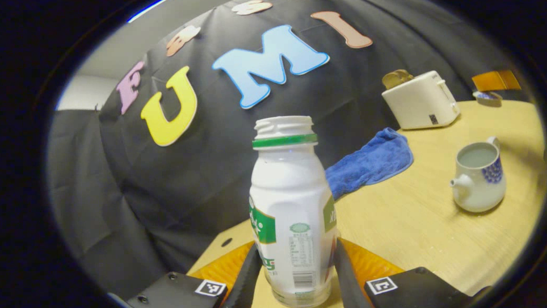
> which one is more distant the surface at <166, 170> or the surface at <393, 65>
The surface at <166, 170>.
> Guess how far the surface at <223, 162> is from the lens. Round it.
I'd estimate 61 centimeters.
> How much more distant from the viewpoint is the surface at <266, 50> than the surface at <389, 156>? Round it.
It's 20 centimeters deeper.
